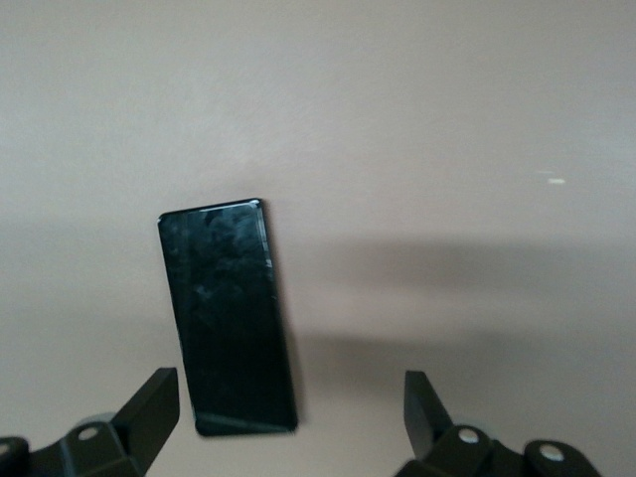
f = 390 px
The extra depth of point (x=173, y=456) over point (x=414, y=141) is 4.5 centimeters.
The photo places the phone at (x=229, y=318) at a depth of 25.7 centimeters.
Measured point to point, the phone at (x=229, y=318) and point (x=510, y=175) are 20.2 centimeters apart.
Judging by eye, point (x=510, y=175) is 23.7 centimeters from the camera.
